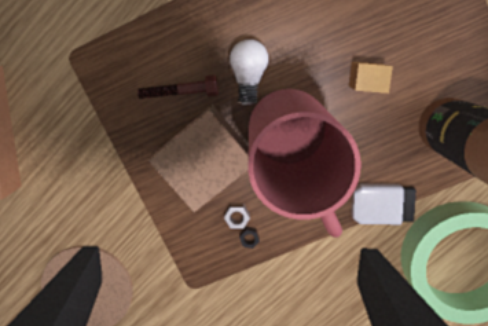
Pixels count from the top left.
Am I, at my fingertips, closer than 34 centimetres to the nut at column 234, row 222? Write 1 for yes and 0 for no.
1

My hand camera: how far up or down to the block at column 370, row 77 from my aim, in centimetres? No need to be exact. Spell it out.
Up: two centimetres.

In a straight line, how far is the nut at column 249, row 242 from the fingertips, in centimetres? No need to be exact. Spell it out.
Twenty-three centimetres.

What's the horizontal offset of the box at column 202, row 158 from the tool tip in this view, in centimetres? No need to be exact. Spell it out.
Left: two centimetres.

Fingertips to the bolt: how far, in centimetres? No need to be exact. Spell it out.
Twenty-one centimetres.

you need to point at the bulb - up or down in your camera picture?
Up.

